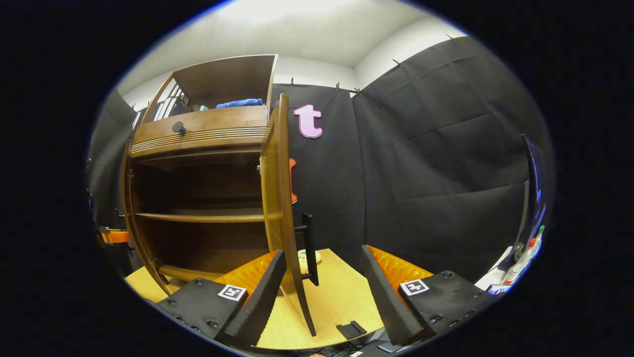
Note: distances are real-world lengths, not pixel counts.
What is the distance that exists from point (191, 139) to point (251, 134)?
7.93 inches

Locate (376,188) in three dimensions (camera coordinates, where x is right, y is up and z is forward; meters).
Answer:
(0.408, -0.047, 1.041)

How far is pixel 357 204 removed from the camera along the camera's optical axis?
1104 mm

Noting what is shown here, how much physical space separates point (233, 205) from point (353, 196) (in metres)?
0.789

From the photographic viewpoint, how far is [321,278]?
63.5cm

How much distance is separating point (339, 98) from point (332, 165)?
68.7 cm

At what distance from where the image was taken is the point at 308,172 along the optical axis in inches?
41.28

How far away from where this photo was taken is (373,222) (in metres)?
1.044

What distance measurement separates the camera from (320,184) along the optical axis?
1061 millimetres

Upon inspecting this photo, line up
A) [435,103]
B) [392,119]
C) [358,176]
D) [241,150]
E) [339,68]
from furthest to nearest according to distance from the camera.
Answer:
[339,68] > [358,176] > [392,119] > [435,103] > [241,150]

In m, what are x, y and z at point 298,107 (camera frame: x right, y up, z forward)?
(-0.146, 0.628, 1.050)

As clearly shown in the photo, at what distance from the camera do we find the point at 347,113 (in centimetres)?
117.1

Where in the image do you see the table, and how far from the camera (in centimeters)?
(332, 298), 46.4 centimeters

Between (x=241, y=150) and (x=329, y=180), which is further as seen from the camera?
(x=329, y=180)

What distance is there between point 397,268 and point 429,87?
106.5 cm

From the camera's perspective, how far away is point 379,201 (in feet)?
3.349

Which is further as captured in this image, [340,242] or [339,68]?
[339,68]

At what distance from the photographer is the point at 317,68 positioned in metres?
1.524
